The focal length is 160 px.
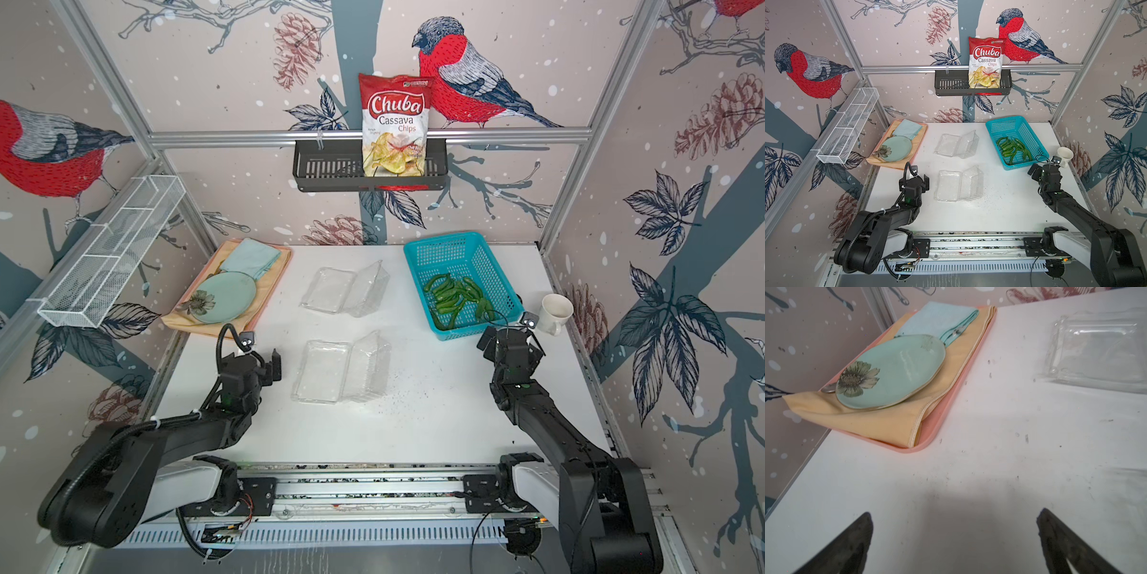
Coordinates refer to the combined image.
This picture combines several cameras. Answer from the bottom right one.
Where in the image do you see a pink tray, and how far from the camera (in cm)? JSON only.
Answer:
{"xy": [922, 446], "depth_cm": 19.2}

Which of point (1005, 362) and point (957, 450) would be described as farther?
point (1005, 362)

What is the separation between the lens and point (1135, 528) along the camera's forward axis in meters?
0.123

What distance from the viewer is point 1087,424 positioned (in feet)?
0.581

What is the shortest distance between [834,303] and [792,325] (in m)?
0.110

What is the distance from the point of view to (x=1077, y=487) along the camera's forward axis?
0.145 meters

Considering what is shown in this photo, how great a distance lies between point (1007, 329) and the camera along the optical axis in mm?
325

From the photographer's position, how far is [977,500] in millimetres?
153

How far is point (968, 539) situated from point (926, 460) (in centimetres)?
8.6

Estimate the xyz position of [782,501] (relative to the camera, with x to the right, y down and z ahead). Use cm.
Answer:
(-21.2, 8.1, 19.1)

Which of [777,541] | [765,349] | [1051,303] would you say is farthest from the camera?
[1051,303]

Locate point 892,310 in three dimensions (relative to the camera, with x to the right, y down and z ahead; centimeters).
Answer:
(-18.3, -32.1, 45.1)

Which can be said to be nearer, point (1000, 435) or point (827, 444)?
point (1000, 435)

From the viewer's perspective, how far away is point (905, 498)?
166 mm

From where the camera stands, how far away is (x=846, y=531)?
76 millimetres

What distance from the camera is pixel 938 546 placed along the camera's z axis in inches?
5.46

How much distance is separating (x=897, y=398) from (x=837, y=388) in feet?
0.414

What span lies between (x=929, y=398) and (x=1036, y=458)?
5.74 inches
